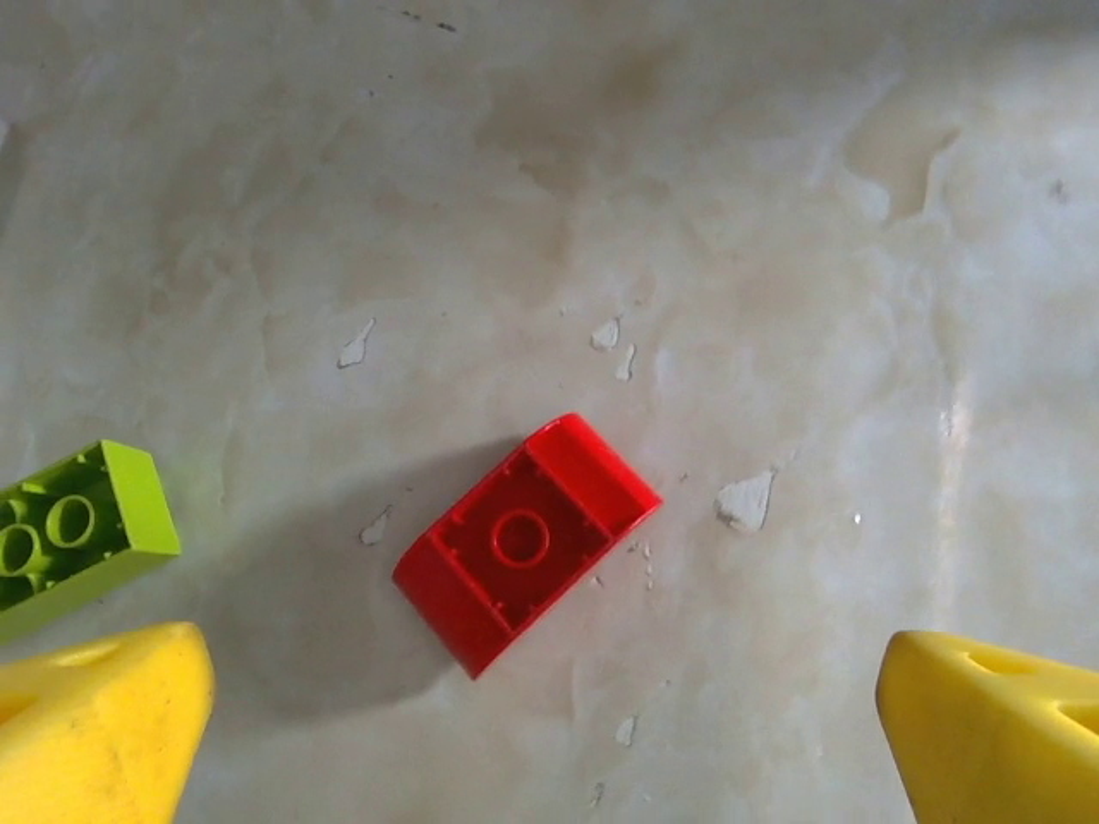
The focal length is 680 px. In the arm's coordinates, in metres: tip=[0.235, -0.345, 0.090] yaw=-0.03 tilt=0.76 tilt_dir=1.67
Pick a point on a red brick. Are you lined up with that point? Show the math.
Red brick: at (524, 541)
Going straight down, the gripper lands at: (578, 648)
Offset right in the picture ≈ -0.011 m
Offset up in the picture ≈ 0.024 m
Picture right, in the arm's axes = (cos(yaw), sin(yaw)) = (cos(-0.03), sin(-0.03)) = (1.000, -0.030)
Picture up, in the arm's axes = (-sin(yaw), cos(yaw)) = (0.030, 1.000)
Move = offset right × picture right + offset up × picture up = -0.011 × (1.000, -0.030) + 0.024 × (0.030, 1.000) = (-0.010, 0.024) m
Goal = tip + move = (0.235, -0.345) + (-0.010, 0.024) = (0.225, -0.321) m
Distance to move = √((-0.010)² + 0.024²) = 0.026 m
Lined up (within 0.02 m)? 0.026 ≥ 0.02, so no
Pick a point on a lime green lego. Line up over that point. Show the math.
Lime green lego: at (78, 533)
Going straight down, the gripper lands at: (578, 648)
Offset right in the picture ≈ -0.127 m
Offset up in the picture ≈ 0.026 m
Picture right, in the arm's axes = (cos(yaw), sin(yaw)) = (cos(-0.03), sin(-0.03)) = (1.000, -0.030)
Picture up, in the arm's axes = (-sin(yaw), cos(yaw)) = (0.030, 1.000)
Move = offset right × picture right + offset up × picture up = -0.127 × (1.000, -0.030) + 0.026 × (0.030, 1.000) = (-0.126, 0.030) m
Goal = tip + move = (0.235, -0.345) + (-0.126, 0.030) = (0.109, -0.315) m
Distance to move = √((-0.126)² + 0.030²) = 0.130 m
Lined up before the move (within 0.02 m)? 0.130 ≥ 0.02, so no
